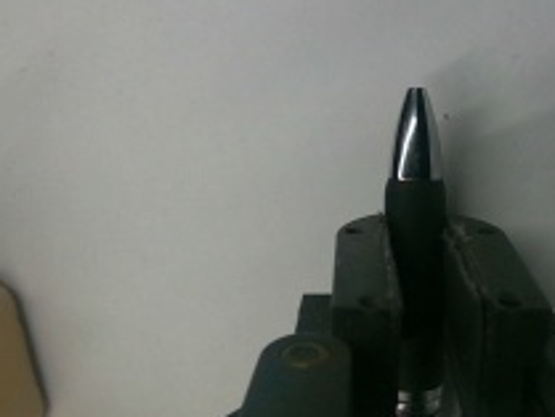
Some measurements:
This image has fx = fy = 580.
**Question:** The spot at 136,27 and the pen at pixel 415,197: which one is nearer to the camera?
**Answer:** pen at pixel 415,197

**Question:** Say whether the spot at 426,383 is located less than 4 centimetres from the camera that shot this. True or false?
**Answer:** False

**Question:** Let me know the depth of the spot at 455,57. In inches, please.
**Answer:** 4.3

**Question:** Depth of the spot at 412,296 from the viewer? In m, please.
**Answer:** 0.090

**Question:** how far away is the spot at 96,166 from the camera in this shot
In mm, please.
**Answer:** 178

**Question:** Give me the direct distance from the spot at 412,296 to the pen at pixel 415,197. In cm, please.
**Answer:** 1.6

